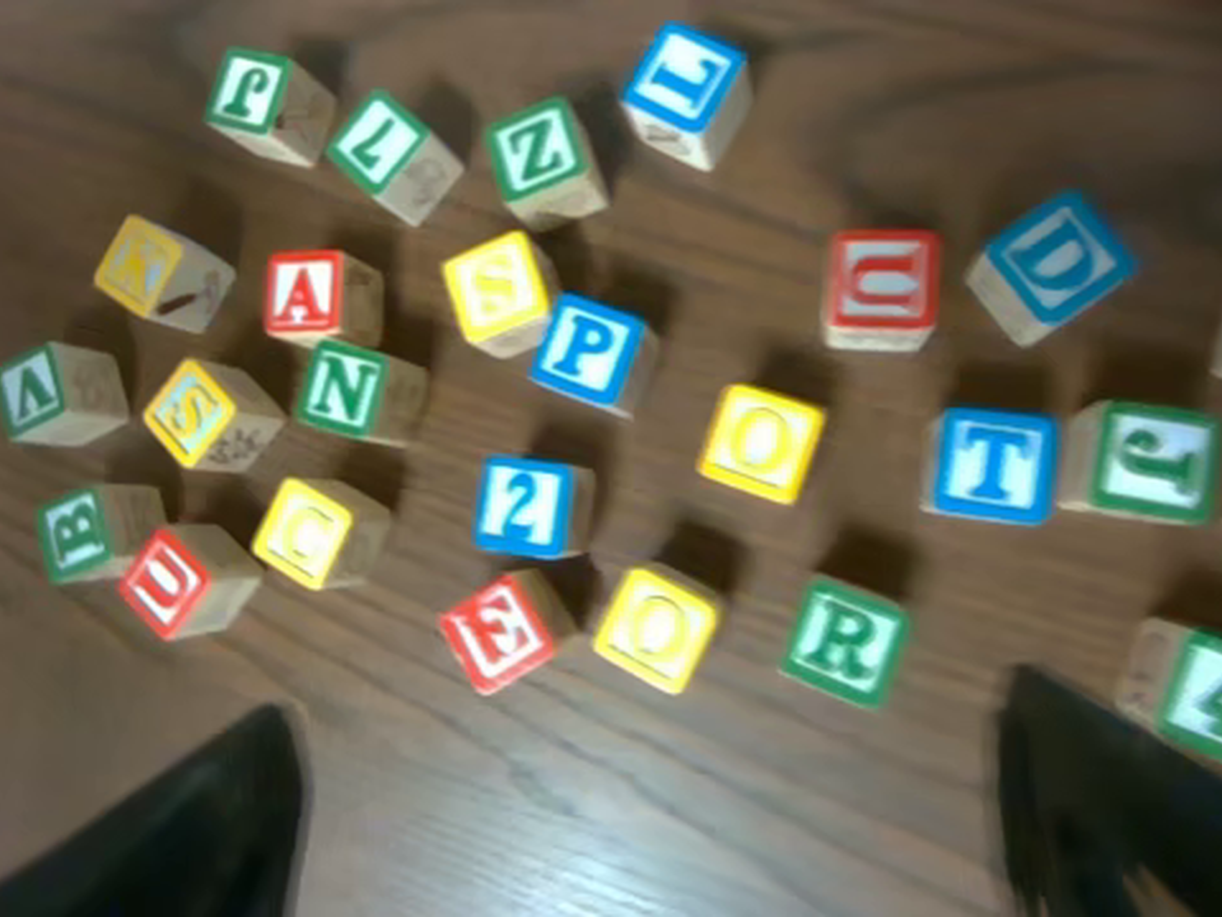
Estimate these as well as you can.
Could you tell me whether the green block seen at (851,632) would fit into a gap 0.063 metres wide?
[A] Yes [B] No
A

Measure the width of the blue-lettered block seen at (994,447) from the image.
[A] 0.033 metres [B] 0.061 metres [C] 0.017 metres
A

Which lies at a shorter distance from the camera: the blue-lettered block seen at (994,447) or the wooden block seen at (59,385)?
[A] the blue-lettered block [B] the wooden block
A

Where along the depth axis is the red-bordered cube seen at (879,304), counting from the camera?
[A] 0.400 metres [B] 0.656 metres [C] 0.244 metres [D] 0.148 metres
C

